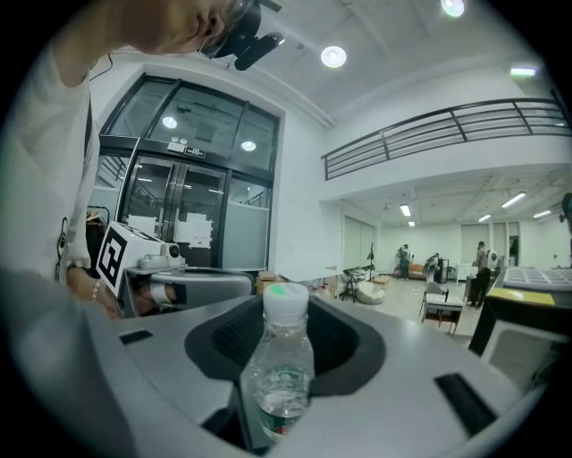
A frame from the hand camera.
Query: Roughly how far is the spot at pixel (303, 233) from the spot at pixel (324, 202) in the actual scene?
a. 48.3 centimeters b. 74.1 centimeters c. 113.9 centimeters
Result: c
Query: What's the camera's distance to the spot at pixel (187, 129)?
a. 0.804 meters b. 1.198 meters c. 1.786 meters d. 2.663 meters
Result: c
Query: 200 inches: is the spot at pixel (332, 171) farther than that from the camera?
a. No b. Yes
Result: a
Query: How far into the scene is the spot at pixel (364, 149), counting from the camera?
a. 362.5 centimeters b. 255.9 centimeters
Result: b
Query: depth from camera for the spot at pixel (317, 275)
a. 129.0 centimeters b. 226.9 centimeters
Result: b
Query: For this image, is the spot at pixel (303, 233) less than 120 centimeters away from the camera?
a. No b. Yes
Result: a
